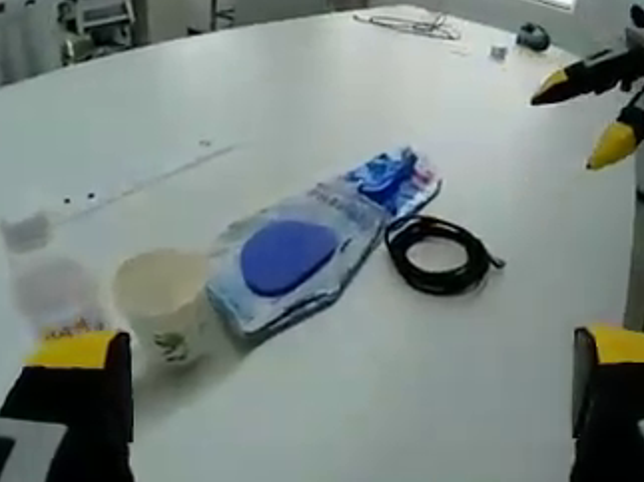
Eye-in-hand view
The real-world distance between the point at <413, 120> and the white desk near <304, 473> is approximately 629 millimetres.
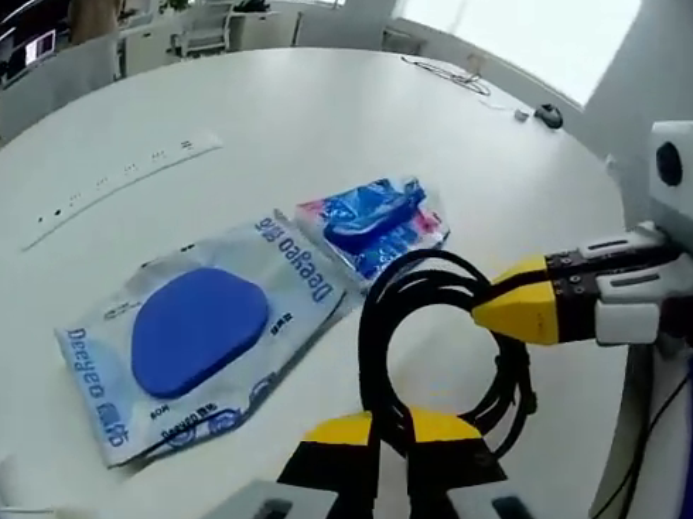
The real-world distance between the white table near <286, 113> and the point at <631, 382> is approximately 2084 millimetres.
